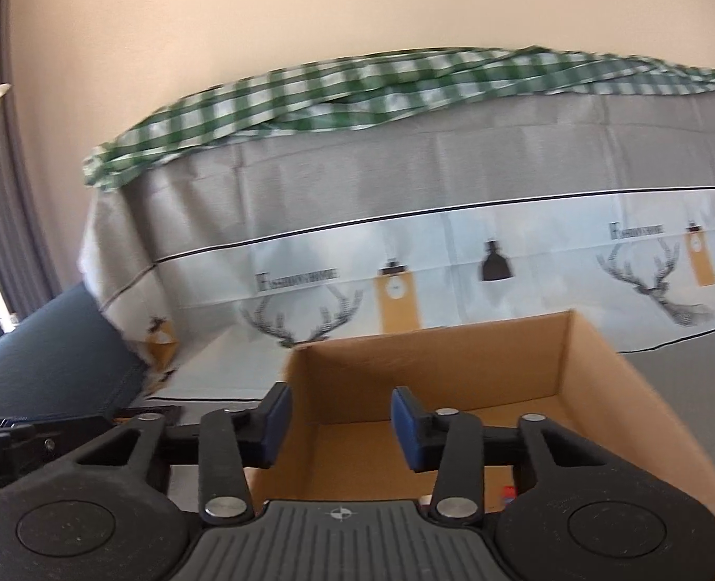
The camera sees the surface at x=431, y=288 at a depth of 61 centimetres.
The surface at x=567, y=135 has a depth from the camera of 57 centimetres.
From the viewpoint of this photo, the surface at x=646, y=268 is 56 centimetres away.
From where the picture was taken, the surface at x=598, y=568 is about 4 centimetres away.
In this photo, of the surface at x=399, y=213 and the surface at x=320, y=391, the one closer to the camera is the surface at x=320, y=391.
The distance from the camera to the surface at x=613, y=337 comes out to 48 centimetres.
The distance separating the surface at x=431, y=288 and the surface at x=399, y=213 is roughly 13 centimetres.
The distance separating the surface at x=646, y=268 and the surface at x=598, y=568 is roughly 72 centimetres.
